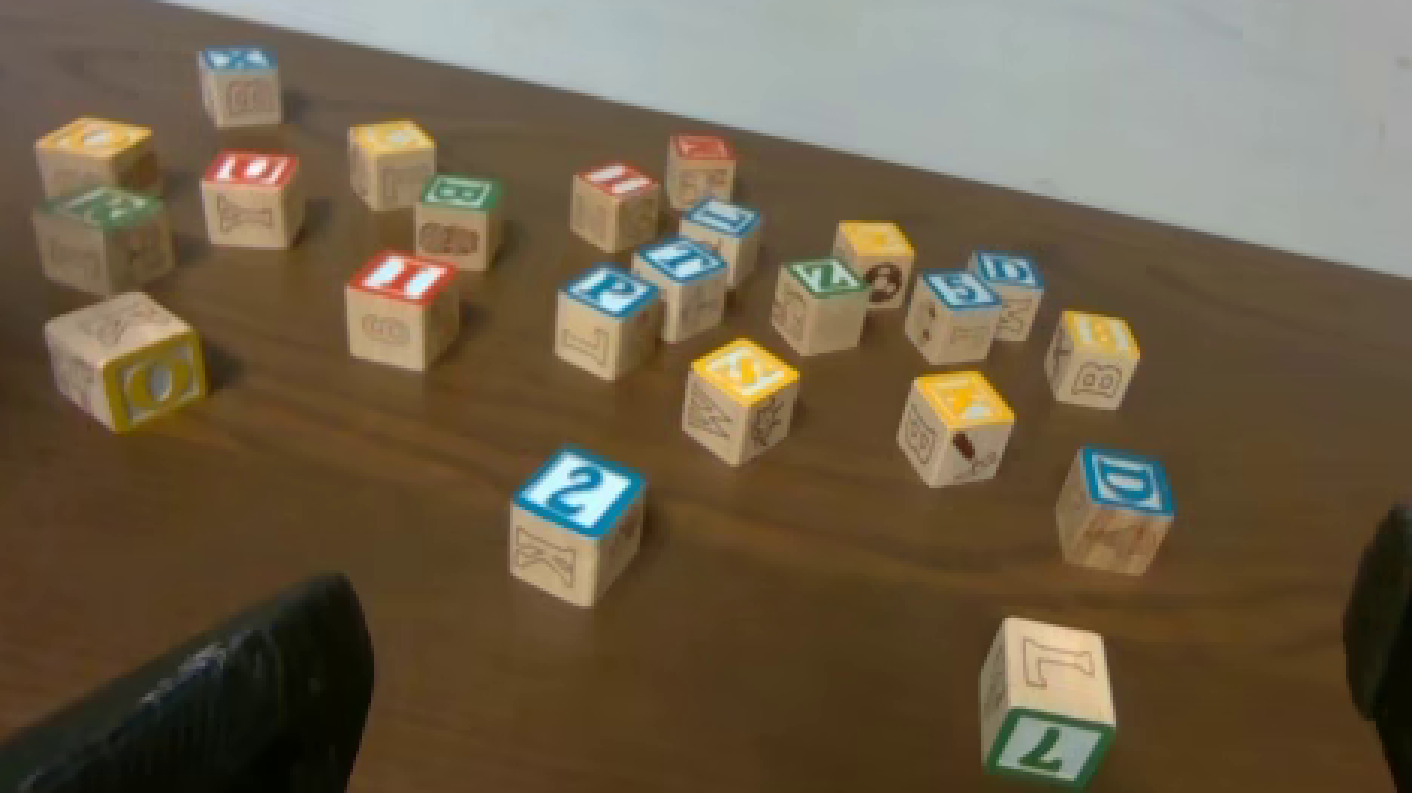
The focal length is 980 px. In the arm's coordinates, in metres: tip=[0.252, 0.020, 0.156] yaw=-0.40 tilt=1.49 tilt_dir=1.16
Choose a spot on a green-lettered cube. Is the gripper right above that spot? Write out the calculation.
Green-lettered cube: at (1048, 716)
Where the gripper would land: below the picture
Error right in the picture ≈ 0.079 m
Error up in the picture ≈ 0.108 m
Picture right, in the arm's axes = (cos(yaw), sin(yaw)) = (cos(-0.40), sin(-0.40)) = (0.921, -0.389)
Picture up, in the arm's axes = (-sin(yaw), cos(yaw)) = (0.389, 0.921)
Move = error right × picture right + error up × picture up = 0.079 × (0.921, -0.389) + 0.108 × (0.389, 0.921) = (0.115, 0.069) m
Goal = tip + move = (0.252, 0.020) + (0.115, 0.069) = (0.367, 0.089) m
Length of the move = √(0.115² + 0.069²) = 0.134 m
Lined up (within 0.02 m)? 0.134 ≥ 0.02, so no
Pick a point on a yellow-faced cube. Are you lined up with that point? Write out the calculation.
Yellow-faced cube: at (740, 396)
Where the gripper would land: below the picture
Error right in the picture ≈ -0.016 m
Error up in the picture ≈ 0.217 m
Picture right, in the arm's axes = (cos(yaw), sin(yaw)) = (cos(-0.40), sin(-0.40)) = (0.921, -0.389)
Picture up, in the arm's axes = (-sin(yaw), cos(yaw)) = (0.389, 0.921)
Move = error right × picture right + error up × picture up = -0.016 × (0.921, -0.389) + 0.217 × (0.389, 0.921) = (0.070, 0.206) m
Goal = tip + move = (0.252, 0.020) + (0.070, 0.206) = (0.322, 0.226) m
Length of the move = √(0.070² + 0.206²) = 0.218 m
Lined up (within 0.02 m)? 0.218 ≥ 0.02, so no
